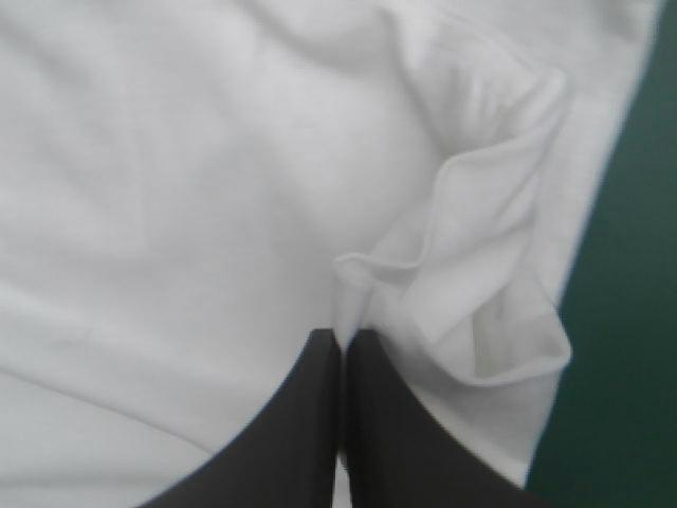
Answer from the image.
(1) Estimate the camera's range to the point at <560, 250>. Measure in centimetres.
Solution: roughly 16.1 cm
(2) Estimate the camera's range to the point at <404, 242>. Measure in centimetres.
Solution: roughly 16.1 cm
(3) Estimate the camera's range to the point at <414, 222>. Measure in centimetres.
Solution: roughly 16.3 cm
(4) Estimate the camera's range to the point at <78, 105>. Measure in centimetres.
Solution: roughly 18.0 cm
(5) Estimate the camera's range to the point at <635, 267>. Measure in centimetres.
Solution: roughly 15.8 cm
(6) Estimate the camera's range to the point at <535, 69>. Measure in centimetres.
Solution: roughly 14.6 cm
(7) Does the point at <620, 124> lie beyond 30 cm of the camera? Answer yes or no.
Solution: no
